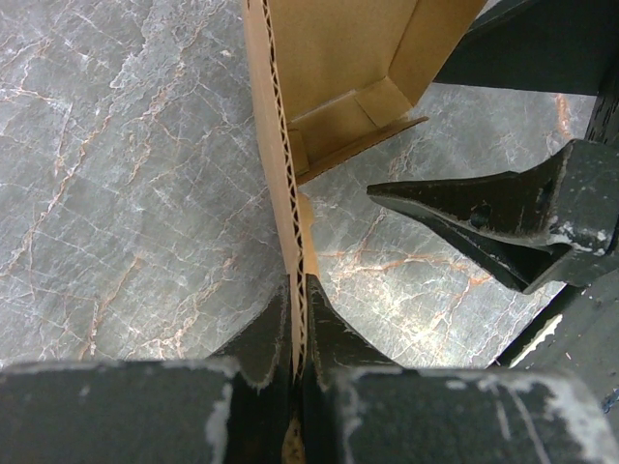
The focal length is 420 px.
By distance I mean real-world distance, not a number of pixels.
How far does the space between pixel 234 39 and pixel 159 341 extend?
0.525 feet

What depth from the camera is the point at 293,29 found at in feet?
0.50

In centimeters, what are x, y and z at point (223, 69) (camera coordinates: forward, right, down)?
(21.6, -4.5, -8.5)

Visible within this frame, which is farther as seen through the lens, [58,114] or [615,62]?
[58,114]

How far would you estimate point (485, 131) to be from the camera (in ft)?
0.79

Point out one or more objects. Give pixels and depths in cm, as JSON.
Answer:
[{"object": "small brown cardboard box", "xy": [338, 58], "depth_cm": 18.4}]

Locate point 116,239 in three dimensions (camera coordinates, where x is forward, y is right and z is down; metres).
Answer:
(0.204, -0.095, 0.004)

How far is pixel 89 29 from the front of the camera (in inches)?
8.07

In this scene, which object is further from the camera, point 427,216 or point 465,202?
point 427,216

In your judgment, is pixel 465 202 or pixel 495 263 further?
pixel 495 263

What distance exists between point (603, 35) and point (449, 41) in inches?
2.10

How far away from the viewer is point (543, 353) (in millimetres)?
244

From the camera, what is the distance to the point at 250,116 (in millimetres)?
218

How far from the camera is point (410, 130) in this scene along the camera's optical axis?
233 millimetres

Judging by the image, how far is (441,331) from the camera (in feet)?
0.77

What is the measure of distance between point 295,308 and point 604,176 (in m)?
0.08

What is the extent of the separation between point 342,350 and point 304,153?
0.15 metres

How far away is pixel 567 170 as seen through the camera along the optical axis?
91 millimetres
